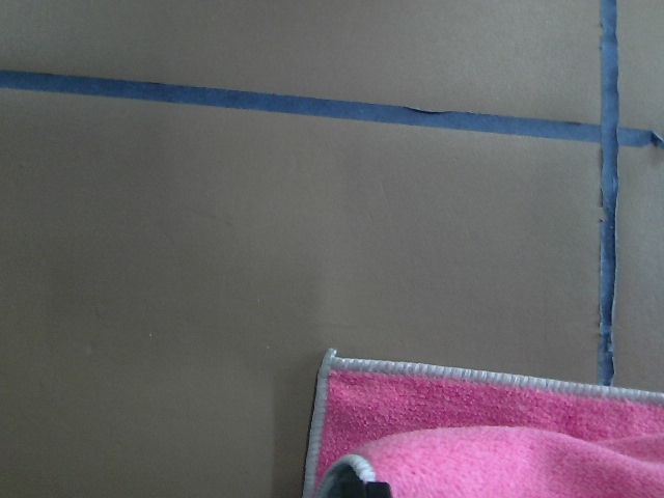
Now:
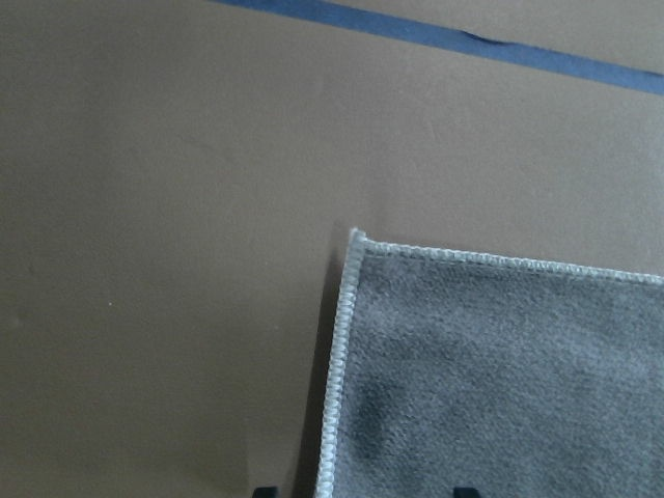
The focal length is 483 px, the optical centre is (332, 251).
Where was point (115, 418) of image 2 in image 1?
[158, 414]
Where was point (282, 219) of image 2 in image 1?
[269, 266]
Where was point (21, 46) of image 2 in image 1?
[80, 154]
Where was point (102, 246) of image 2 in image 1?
[143, 294]
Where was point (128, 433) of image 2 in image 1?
[167, 424]
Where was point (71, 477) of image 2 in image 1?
[130, 456]
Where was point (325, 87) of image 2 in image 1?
[298, 163]
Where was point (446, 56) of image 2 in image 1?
[393, 129]
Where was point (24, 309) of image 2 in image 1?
[93, 341]
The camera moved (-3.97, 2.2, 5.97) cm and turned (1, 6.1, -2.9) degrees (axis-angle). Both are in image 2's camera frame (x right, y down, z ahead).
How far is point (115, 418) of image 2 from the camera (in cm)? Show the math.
Same point in image 1: (158, 414)
Lens distortion: small
With the camera's turn undone = (158, 414) rotated by (-1, -6.1, 2.9) degrees = (87, 421)
Parallax in x = 87 - 115 = -28 px
Pixels from centre = 87 - 332 = -245 px
Depth = (focal length * move right - pixels from centre * move ahead) / parallax = (483 * (-3.97) - (-245) * 5.97) / (-28) = (-1917.51 - (-1462.65)) / (-28) = -454.86 / (-28) = 16.2 cm
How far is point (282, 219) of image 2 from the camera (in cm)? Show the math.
Same point in image 1: (269, 266)
Lens distortion: small
With the camera's turn undone = (269, 266) rotated by (-1, -6.1, 2.9) degrees = (215, 270)
Parallax in x = 215 - 282 = -67 px
Pixels from centre = 215 - 332 = -117 px
Depth = (focal length * move right - pixels from centre * move ahead) / parallax = (483 * (-3.97) - (-117) * 5.97) / (-67) = (-1917.51 - (-698.49)) / (-67) = -1219.02 / (-67) = 18.2 cm
